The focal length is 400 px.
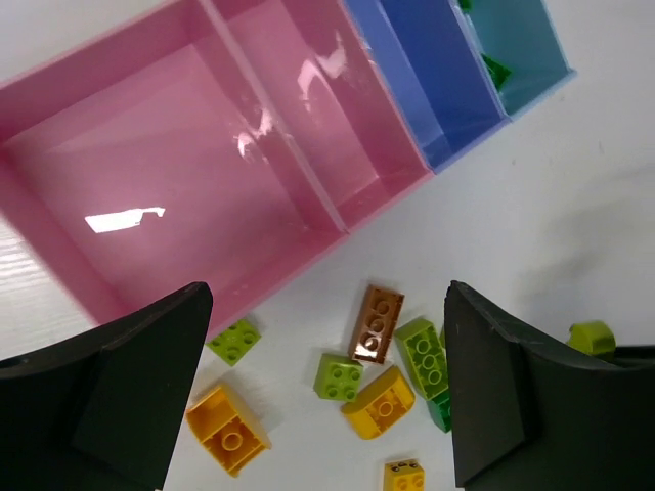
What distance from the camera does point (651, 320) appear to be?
1.546 feet

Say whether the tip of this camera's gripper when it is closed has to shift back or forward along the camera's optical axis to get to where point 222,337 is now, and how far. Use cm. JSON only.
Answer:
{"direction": "forward", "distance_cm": 14.0}

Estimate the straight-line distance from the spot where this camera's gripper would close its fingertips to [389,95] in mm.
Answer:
167

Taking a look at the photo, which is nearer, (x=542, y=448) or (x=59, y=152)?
(x=542, y=448)

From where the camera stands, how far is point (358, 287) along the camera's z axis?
0.34 meters

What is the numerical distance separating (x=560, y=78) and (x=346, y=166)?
17.5cm

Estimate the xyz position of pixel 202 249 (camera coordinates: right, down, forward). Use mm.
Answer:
(-92, 0, 295)

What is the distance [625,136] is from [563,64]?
7.42 inches

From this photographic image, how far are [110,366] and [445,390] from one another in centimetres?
32.4

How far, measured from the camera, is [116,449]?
0.09 meters

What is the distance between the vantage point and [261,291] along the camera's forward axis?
24.8 cm

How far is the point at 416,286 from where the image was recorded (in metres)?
0.36

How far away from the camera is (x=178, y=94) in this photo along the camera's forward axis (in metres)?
0.28

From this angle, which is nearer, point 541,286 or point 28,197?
point 28,197

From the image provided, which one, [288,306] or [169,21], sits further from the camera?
[288,306]

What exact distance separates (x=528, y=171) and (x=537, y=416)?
0.38 meters

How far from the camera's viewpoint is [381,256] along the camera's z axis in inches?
13.66

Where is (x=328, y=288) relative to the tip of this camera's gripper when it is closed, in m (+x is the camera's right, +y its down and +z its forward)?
(0.006, 0.016, 0.184)

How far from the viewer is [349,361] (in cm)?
33.2

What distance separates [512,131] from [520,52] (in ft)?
0.24

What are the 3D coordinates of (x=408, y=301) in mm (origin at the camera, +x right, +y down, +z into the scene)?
(73, 46, 360)

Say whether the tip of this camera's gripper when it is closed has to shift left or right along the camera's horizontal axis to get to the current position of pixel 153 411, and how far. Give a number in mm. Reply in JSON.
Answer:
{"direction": "left", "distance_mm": 41}

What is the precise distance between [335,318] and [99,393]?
26.0 centimetres

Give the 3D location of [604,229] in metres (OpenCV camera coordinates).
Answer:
(0.301, -0.021, 0.432)

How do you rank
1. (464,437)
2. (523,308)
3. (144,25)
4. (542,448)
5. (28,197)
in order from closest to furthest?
(542,448) < (464,437) < (144,25) < (28,197) < (523,308)

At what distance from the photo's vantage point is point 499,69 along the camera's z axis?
1.097 ft

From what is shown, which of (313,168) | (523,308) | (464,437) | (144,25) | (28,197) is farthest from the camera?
(523,308)
